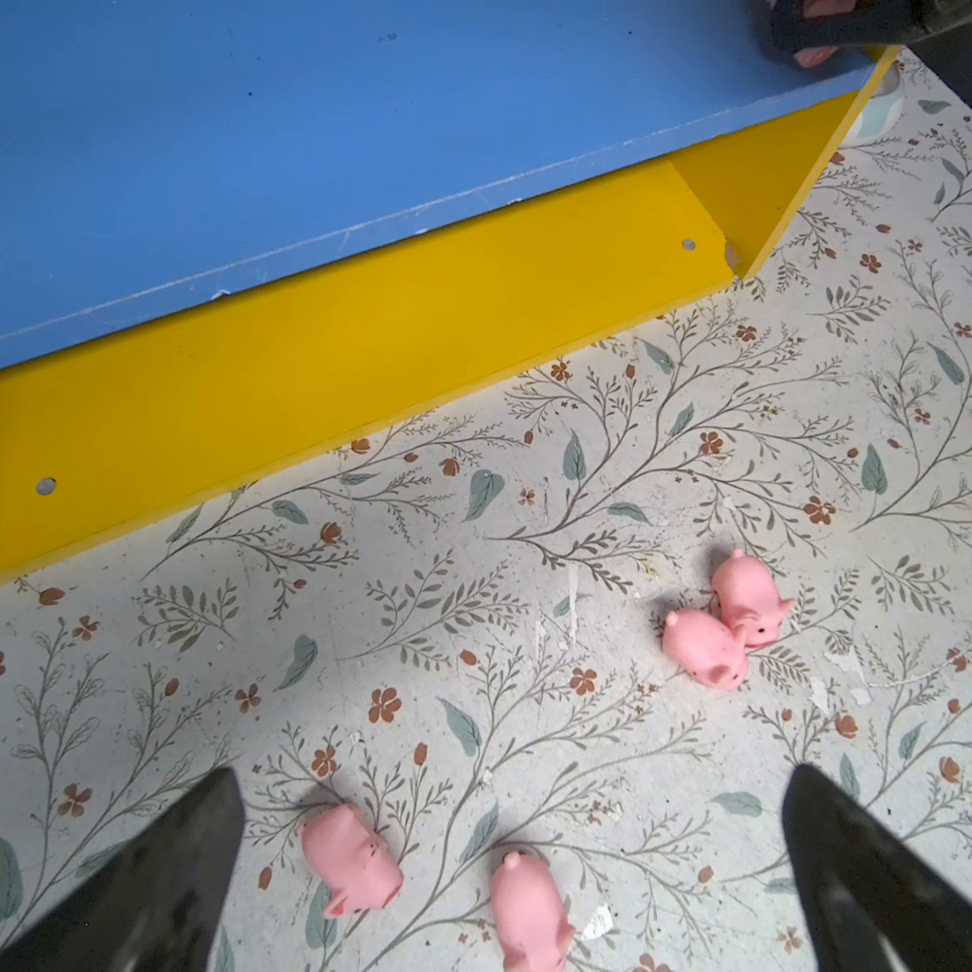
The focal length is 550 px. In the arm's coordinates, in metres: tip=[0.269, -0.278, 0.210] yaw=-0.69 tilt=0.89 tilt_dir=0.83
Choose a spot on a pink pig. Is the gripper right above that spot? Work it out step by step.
Pink pig: at (351, 862)
Where the gripper would land: (481, 770)
Error right in the image ≈ -0.054 m
Error up in the image ≈ -0.032 m
Image right, in the arm's axes = (cos(yaw), sin(yaw)) = (cos(-0.69), sin(-0.69)) = (0.771, -0.637)
Image up, in the arm's axes = (-sin(yaw), cos(yaw)) = (0.637, 0.771)
Move = error right × image right + error up × image up = -0.054 × (0.771, -0.637) + (-0.032) × (0.637, 0.771) = (-0.062, 0.010) m
New position = tip + move = (0.269, -0.278) + (-0.062, 0.010) = (0.207, -0.268) m
Distance to move = √((-0.062)² + 0.010²) = 0.063 m
Lined up (within 0.02 m)? 0.063 ≥ 0.02, so no
